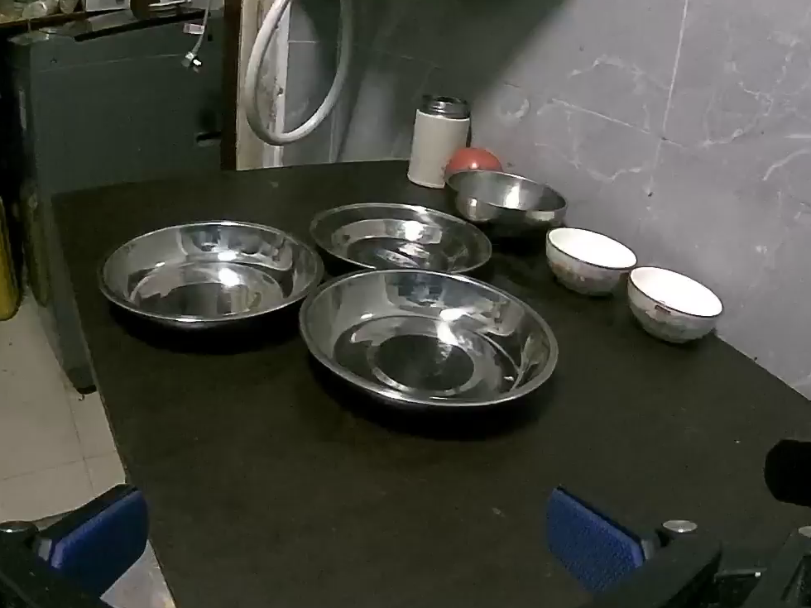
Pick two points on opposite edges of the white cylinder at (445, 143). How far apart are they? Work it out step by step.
Physical size ≈ 6.6 cm
Opposite edges: (412, 138), (465, 146)
Apparent size = √((465 - 412)² + (146 - 138)²) = 54 px
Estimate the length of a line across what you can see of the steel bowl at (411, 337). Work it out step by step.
Physical size ≈ 16.4 cm
Opposite edges: (301, 333), (556, 346)
Apparent size = √((556 - 301)² + (346 - 333)²) = 255 px
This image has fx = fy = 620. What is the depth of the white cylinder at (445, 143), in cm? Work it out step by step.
Depth = focal length × physical size / apparent size = 620 × 6.6 / 54 = 75.8 cm
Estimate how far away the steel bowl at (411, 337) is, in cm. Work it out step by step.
Depth = focal length × physical size / apparent size = 620 × 16.4 / 255 = 39.9 cm
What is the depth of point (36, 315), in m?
1.76
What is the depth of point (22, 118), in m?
1.17
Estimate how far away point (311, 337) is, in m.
0.37
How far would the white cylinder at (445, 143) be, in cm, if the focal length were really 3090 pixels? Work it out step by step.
Depth = focal length × physical size / apparent size = 3090 × 6.6 / 54 = 377.7 cm
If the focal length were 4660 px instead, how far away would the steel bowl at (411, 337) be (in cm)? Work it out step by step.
Depth = focal length × physical size / apparent size = 4660 × 16.4 / 255 = 299.7 cm
